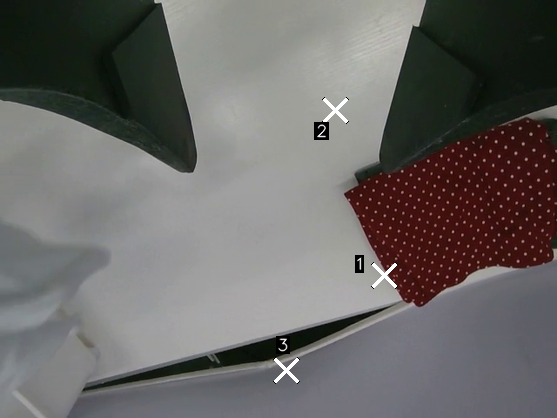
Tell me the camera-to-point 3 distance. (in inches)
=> 24.2 inches
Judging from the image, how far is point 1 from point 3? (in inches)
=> 9.9 inches
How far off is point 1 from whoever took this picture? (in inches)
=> 21.7 inches
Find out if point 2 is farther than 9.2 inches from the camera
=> yes
